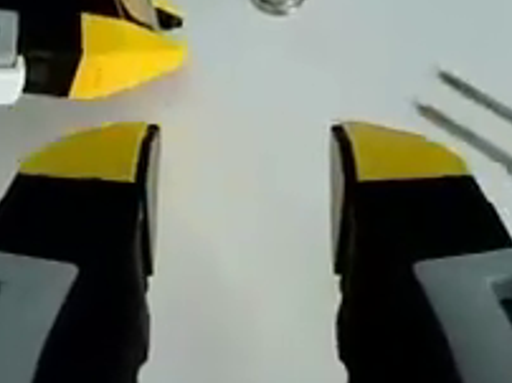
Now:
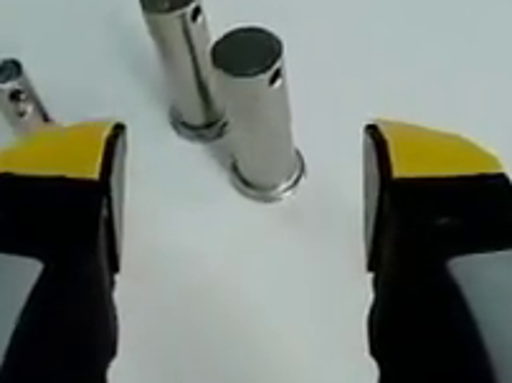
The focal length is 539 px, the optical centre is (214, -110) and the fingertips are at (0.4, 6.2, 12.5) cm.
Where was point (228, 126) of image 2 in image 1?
out of view
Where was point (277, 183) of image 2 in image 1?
[286, 0]
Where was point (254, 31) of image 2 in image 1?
out of view
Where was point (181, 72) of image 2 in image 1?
out of view
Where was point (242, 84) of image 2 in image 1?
out of view
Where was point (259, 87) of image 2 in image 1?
out of view
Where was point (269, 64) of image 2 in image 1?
out of view
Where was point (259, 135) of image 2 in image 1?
out of view
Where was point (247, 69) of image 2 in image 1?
out of view
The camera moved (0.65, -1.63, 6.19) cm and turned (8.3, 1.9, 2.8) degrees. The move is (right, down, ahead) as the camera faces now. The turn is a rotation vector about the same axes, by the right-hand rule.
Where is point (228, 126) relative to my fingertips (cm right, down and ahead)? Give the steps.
Same point in image 1: out of view, so can't triangulate
Depth ≈ 14.9 cm
Right of the camera ≈ 0.4 cm
Down from the camera ≈ 7.0 cm
From the fingertips = (right, down, depth) - fingertips = (0.4, 7.0, 14.9) - (0.4, 6.2, 12.5) = (0.0, 0.8, 2.4) cm
Would closing now pinch that exact spot? no
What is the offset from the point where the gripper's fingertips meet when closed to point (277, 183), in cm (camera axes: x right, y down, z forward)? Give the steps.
Same point in image 1: (286, 0)
Lens distortion: too large to triangulate
Depth ≈ 15.8 cm
Right of the camera ≈ 2.1 cm
Down from the camera ≈ 9.7 cm
From the fingertips = (right, down, depth) - fingertips = (2.1, 9.7, 15.8) - (0.4, 6.2, 12.5) = (1.7, 3.5, 3.3) cm
Would closing now pinch that exact spot? no
